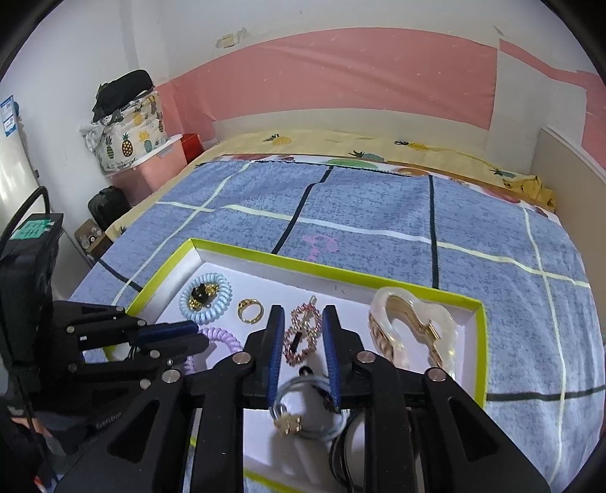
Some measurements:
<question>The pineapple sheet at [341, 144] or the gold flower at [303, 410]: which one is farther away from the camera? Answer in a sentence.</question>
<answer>Of the pineapple sheet at [341, 144] and the gold flower at [303, 410], the one farther from the camera is the pineapple sheet.</answer>
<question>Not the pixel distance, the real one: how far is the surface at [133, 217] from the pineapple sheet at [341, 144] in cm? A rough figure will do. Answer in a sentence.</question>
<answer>Measured point to point, the surface at [133, 217] and the pineapple sheet at [341, 144] are 109 centimetres apart.</answer>
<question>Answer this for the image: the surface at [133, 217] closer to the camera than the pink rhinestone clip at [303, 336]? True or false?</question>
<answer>False.</answer>
